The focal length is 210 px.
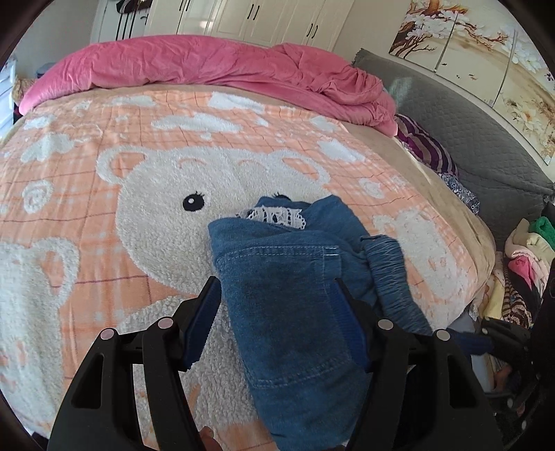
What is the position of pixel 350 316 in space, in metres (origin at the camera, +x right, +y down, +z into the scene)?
(0.034, 0.040, 0.086)

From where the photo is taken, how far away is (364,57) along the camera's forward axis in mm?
1482

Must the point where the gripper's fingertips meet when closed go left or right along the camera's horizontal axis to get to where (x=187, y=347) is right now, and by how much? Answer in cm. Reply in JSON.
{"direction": "left", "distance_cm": 3.2}

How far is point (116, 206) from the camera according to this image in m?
0.182

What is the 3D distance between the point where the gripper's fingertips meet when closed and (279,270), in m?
0.020

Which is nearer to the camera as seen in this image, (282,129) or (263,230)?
(263,230)

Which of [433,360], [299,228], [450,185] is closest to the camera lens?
[433,360]

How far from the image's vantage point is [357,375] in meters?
0.111

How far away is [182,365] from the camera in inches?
2.31

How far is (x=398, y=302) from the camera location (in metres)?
0.141

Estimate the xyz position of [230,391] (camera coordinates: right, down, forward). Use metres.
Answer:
(-0.032, 0.117, 0.117)

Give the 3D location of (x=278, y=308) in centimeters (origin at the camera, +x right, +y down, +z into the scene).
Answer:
(0.2, 5.3, 13.3)

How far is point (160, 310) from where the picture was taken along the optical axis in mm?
138

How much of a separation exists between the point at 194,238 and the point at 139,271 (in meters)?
0.062

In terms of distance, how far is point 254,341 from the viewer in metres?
0.119

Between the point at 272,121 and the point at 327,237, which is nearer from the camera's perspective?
the point at 327,237

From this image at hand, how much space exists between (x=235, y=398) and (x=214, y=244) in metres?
0.121

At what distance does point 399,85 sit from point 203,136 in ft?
5.830

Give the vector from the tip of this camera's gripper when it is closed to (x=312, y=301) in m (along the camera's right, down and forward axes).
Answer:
(0.026, 0.017, 0.010)

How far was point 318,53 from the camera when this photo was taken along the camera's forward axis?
29.49 inches

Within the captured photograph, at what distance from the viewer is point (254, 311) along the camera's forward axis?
5.10 inches

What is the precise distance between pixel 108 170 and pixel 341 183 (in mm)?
372

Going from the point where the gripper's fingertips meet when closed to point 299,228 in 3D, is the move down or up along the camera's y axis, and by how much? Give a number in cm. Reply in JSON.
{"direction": "up", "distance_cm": 3.4}

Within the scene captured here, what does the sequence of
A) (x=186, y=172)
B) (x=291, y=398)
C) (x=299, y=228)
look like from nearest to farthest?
1. (x=291, y=398)
2. (x=299, y=228)
3. (x=186, y=172)

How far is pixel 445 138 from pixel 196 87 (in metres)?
1.460

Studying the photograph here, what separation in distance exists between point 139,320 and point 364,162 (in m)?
0.539

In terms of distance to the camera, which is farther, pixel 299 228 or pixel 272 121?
pixel 272 121
